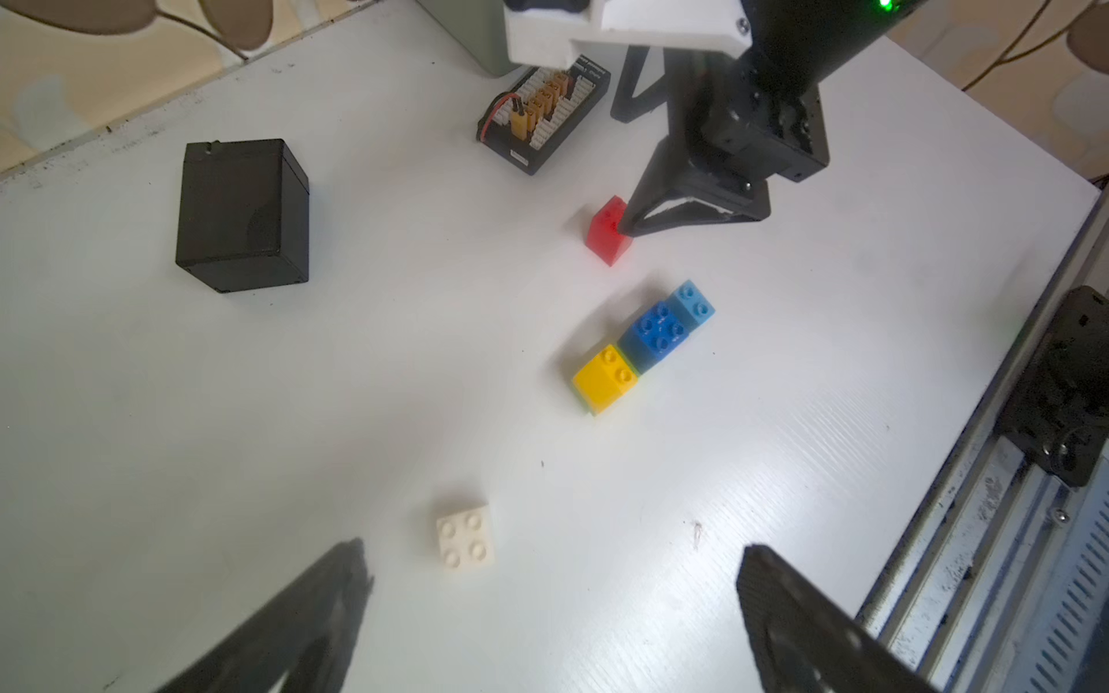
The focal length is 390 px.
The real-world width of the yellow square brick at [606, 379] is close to 4.0 centimeters.
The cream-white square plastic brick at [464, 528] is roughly 3.1 centimeters across.
